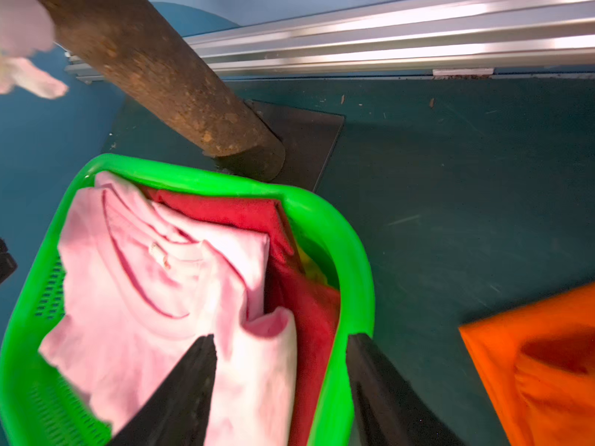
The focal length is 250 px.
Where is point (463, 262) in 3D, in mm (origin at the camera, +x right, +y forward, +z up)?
(122, 200, -27)

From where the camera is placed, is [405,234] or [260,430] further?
[405,234]

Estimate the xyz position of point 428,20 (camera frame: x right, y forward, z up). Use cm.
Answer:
(9.8, 19.6, 14.4)

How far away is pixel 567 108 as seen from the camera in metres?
0.20

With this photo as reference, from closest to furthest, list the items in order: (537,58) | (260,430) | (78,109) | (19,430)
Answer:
(260,430), (537,58), (19,430), (78,109)

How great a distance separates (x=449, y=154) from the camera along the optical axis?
221mm

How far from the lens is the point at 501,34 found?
0.18 meters

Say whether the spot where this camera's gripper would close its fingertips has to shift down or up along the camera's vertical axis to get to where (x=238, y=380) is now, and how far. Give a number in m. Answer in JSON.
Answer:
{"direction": "down", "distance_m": 0.043}

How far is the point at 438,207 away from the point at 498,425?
138 millimetres

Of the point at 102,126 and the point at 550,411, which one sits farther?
the point at 102,126

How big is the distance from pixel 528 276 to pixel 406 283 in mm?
74

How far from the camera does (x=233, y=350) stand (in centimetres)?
15.7

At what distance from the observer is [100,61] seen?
127mm

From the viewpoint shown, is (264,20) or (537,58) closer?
(537,58)

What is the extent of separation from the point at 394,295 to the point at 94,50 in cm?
25.0

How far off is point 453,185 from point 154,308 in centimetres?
27.5

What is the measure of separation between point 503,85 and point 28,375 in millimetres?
517

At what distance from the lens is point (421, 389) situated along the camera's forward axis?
19.2cm

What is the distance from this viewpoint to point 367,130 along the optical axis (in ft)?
0.83

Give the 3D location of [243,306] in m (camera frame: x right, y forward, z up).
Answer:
(-0.036, 0.165, -0.051)

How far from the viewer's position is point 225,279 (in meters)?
0.17

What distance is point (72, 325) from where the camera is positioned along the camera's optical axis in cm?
25.5

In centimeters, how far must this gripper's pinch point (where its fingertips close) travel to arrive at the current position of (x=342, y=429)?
6.0

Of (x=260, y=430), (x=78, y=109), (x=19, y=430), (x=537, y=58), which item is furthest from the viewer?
(x=78, y=109)

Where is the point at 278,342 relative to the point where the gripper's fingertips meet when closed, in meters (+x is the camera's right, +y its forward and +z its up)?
(-0.008, 0.053, -0.017)

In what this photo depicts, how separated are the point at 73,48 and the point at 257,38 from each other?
196mm

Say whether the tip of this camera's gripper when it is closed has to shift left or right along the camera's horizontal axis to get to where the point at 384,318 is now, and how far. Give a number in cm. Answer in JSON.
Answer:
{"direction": "right", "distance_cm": 7.3}
